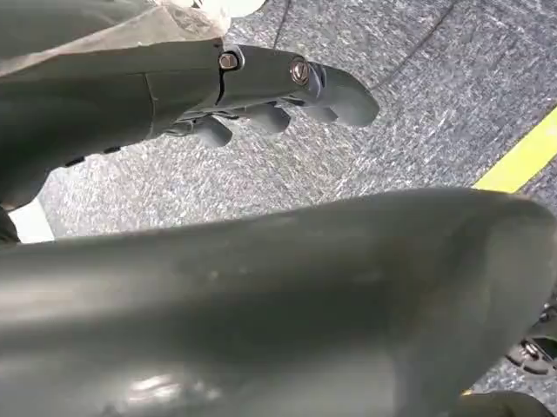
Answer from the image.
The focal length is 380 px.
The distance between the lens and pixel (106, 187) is 109.3 cm.
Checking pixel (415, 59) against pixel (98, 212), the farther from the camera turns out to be pixel (98, 212).
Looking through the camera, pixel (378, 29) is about 55.7 cm away.
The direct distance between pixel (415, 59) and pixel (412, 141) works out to 11.1 cm.
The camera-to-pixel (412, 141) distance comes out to 54.7 cm.
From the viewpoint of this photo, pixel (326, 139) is 63.2 cm away.
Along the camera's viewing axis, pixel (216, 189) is 81.2 cm out.
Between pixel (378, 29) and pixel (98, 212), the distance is 94.8 cm.
